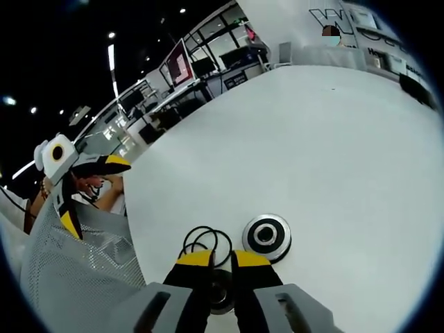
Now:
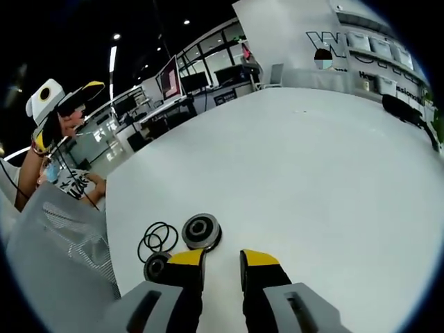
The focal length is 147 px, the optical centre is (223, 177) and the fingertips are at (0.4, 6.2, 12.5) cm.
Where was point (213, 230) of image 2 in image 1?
[284, 239]
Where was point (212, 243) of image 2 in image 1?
[281, 253]
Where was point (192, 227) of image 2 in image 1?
[257, 234]
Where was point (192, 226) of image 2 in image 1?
[257, 232]
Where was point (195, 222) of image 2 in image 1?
[260, 226]
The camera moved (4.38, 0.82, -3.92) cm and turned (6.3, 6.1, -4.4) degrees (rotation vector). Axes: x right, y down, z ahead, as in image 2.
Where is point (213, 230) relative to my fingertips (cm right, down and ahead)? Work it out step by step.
In image 1: (284, 239)
Lens distortion: too large to triangulate
Estimated depth ≈ 14.1 cm
Right of the camera ≈ -1.0 cm
Down from the camera ≈ 5.3 cm
From the fingertips = (right, down, depth) − fingertips = (-1.0, 5.3, 14.1) − (0.4, 6.2, 12.5) = (-1.4, -0.9, 1.6) cm
Between the fingers? no
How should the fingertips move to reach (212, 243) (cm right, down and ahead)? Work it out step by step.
In image 1: (281, 253)
Lens distortion: too large to triangulate
Estimated depth ≈ 13.3 cm
Right of the camera ≈ -1.1 cm
Down from the camera ≈ 6.4 cm
From the fingertips = (right, down, depth) − fingertips = (-1.1, 6.4, 13.3) − (0.4, 6.2, 12.5) = (-1.5, 0.2, 0.8) cm
Between the fingers? maybe
